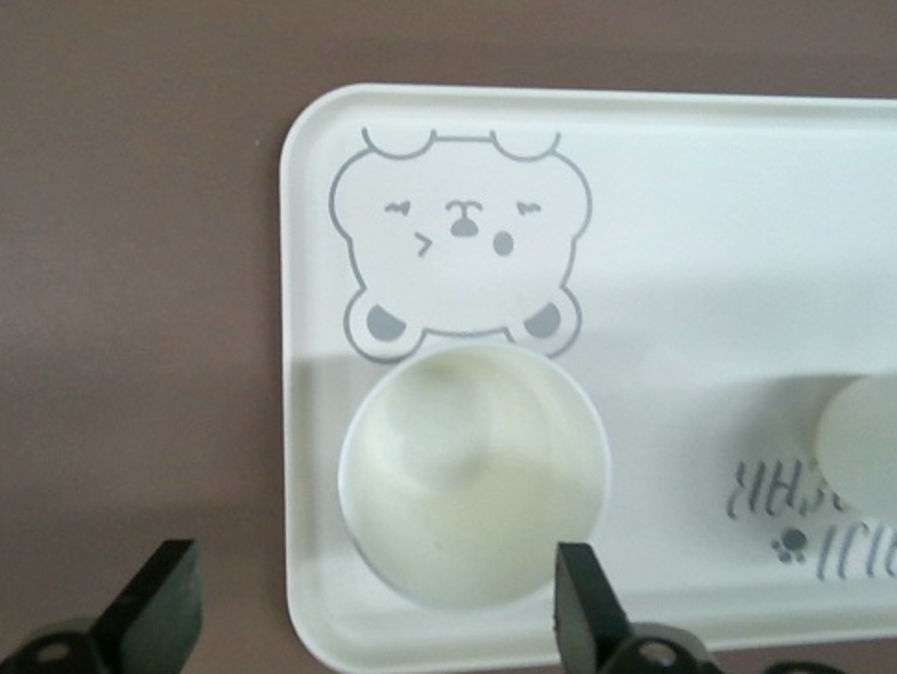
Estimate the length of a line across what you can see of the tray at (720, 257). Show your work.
Physical size ≈ 21.1 cm
Edges: (643, 95), (643, 621)
Size in the image = 621 − 95 = 526 px
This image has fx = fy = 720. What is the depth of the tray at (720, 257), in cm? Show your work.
Depth = focal length × physical size / size in the image = 720 × 21.1 / 526 = 28.9 cm
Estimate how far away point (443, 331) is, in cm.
27.6
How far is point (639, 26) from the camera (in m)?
0.288
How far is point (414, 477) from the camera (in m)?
0.273
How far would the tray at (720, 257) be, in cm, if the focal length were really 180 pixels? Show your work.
Depth = focal length × physical size / size in the image = 180 × 21.1 / 526 = 7.2 cm
